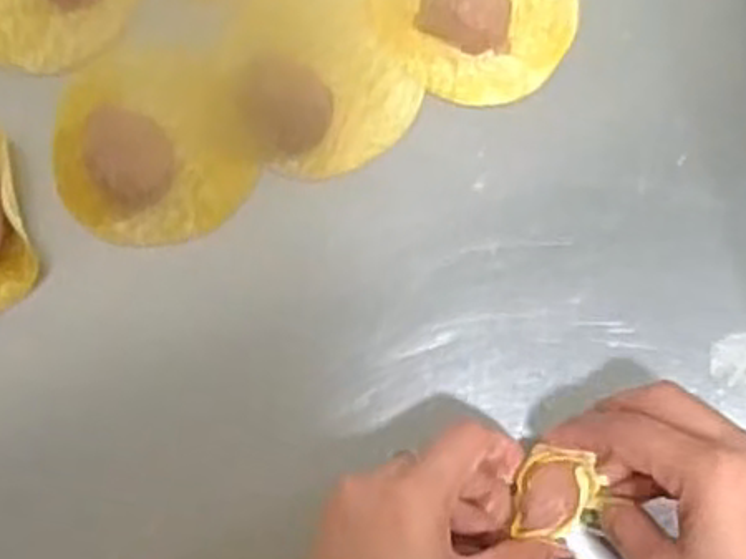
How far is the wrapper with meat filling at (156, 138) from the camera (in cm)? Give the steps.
Edges: (52, 168), (260, 168)
Physical size ≈ 8.4 cm
Size in pixels = 260 - 52 = 208 px
Focal length ≈ 1140 px
Distance = focal length × physical size / size in pixels = 1140 × 8.4 / 208 = 46.0 cm
